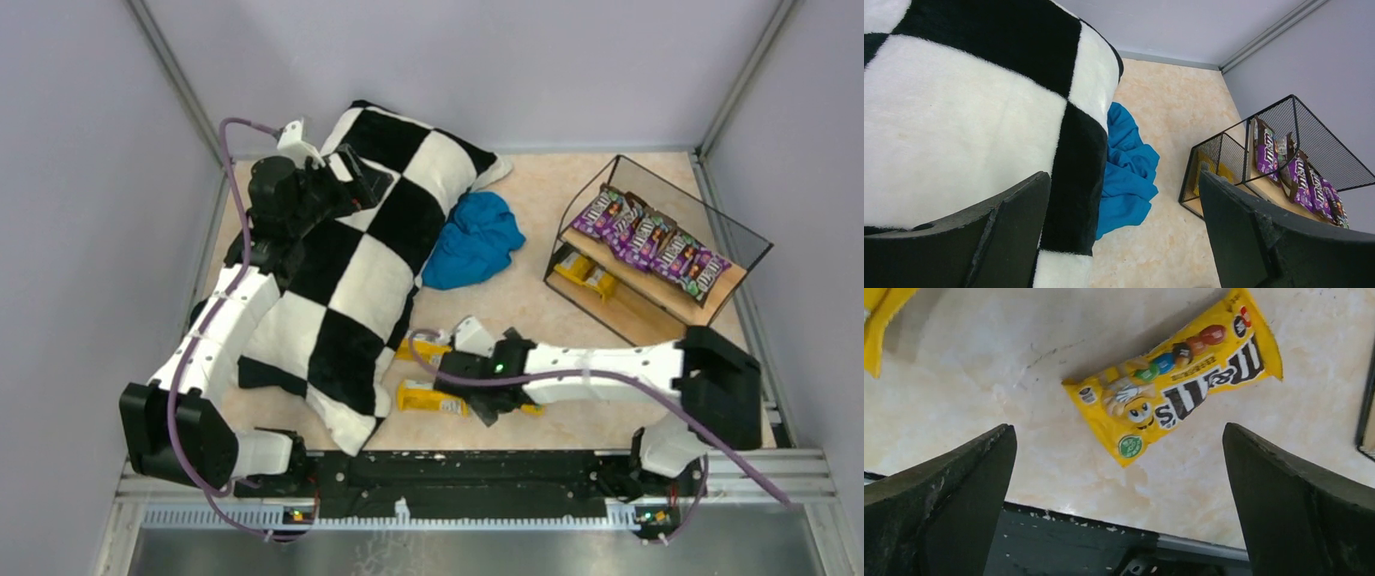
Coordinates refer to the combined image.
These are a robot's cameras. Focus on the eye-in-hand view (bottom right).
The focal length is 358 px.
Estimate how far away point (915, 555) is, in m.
0.076
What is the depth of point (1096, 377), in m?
0.190
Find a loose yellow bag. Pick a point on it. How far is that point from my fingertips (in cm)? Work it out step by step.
Where the fingertips would meet: at (1119, 429), depth ≈ 14.9 cm
Loose yellow bag: at (1175, 374), depth ≈ 18.9 cm
Forward = object depth - fingertip depth = 18.9 - 14.9 = 4.0 cm
Right of the fingertips ≈ 2.8 cm
Down from the fingertips ≈ -2.4 cm
Straight-line distance = √(forward² + right² + down²) = √(4.0² + 2.8² + (-2.4)²) = 5.4 cm
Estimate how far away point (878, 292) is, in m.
0.128
